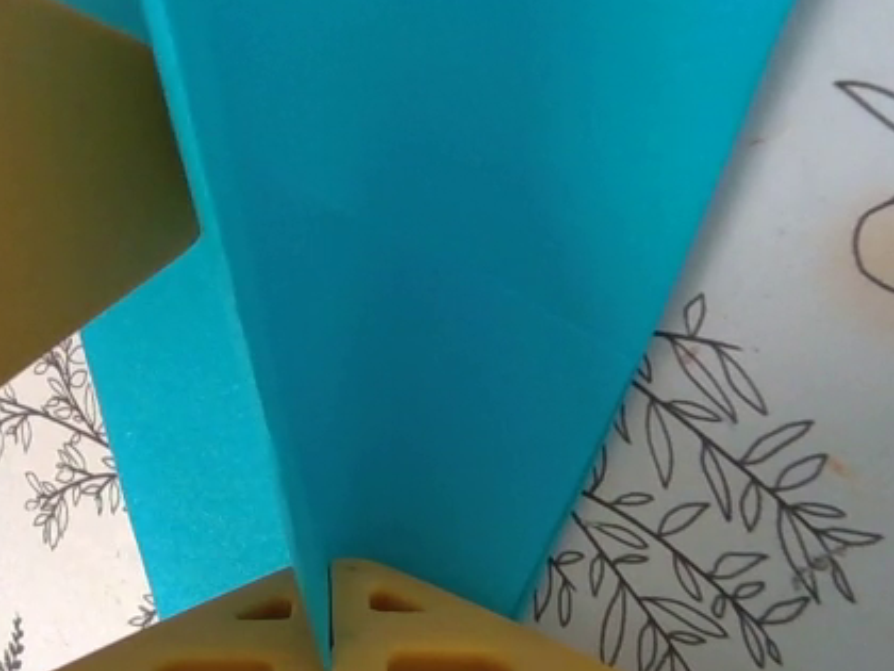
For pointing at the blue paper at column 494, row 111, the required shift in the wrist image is up.
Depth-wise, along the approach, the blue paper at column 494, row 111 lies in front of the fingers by 0.6 centimeters.
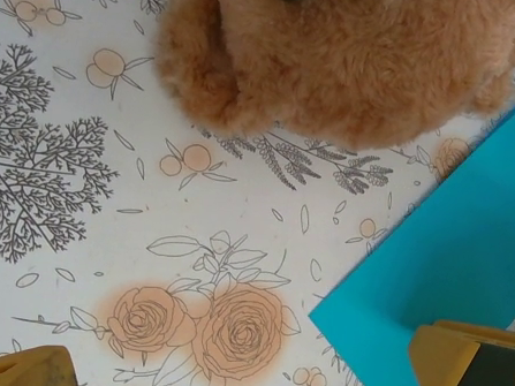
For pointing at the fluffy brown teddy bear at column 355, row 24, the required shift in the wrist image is up.
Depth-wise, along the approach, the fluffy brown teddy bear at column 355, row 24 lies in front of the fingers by 6.6 centimeters.
